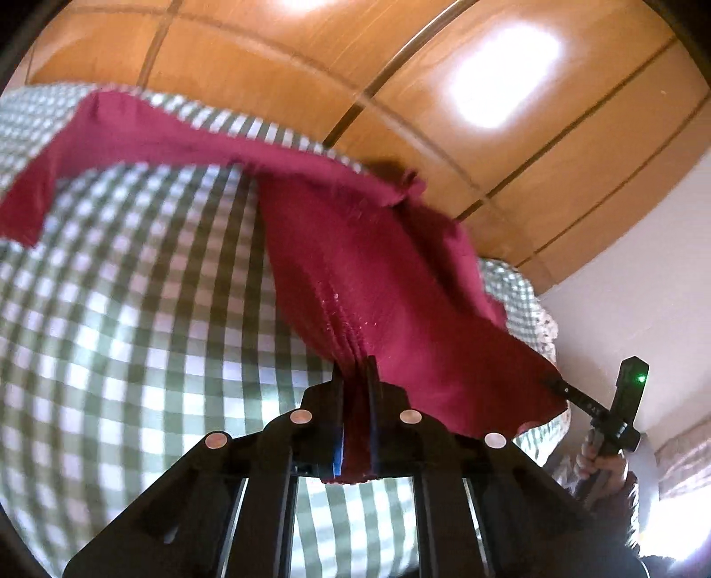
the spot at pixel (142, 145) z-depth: 18.1 centimeters
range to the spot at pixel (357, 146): 46.7 centimeters
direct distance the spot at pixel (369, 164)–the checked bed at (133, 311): 49.1 centimeters
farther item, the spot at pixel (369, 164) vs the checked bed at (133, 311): the spot at pixel (369, 164)
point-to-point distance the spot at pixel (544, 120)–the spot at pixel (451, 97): 25.0 centimeters
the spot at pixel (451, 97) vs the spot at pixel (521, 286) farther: the spot at pixel (521, 286)
